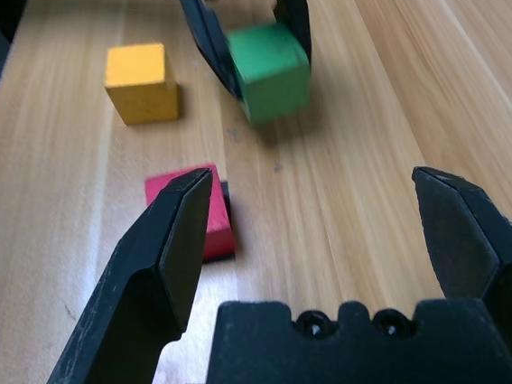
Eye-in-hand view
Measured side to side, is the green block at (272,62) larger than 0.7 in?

yes

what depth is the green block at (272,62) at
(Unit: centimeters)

21.1 cm

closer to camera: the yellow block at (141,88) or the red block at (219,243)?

the red block

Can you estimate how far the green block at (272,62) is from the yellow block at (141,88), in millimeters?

94 mm

